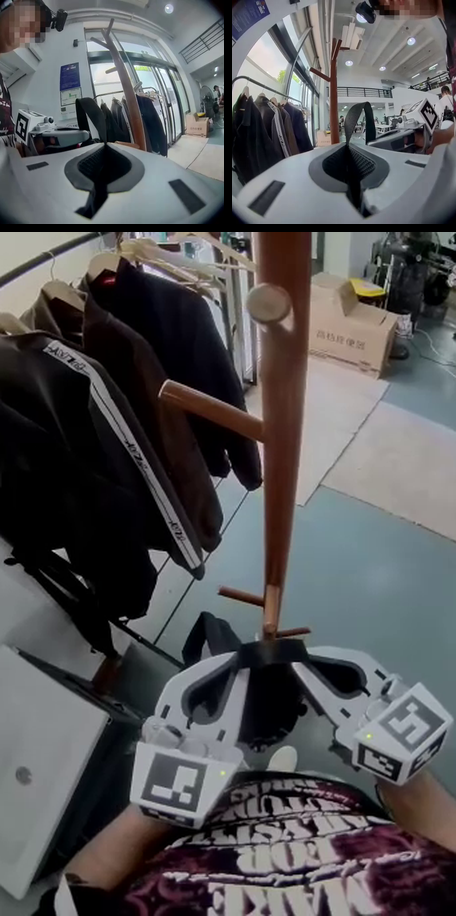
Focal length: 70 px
Prompt: What's the spatial distance between the surface at (72,57) and the surface at (153,83)? Answer in mm. No need to be exact. Return JSON.
Response: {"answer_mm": 1878}

Prompt: distance camera the surface at (123,133)
Answer in mm. No need to be exact. Return JSON.
Response: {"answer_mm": 549}

Prompt: Depth-wise, which is further back, the surface at (72,57) or the surface at (153,83)? Return JSON.
Response: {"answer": "surface at (153,83)"}

Prompt: The surface at (125,125) and the surface at (117,94): which one is nearer to the camera? Return JSON.
Response: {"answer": "surface at (125,125)"}

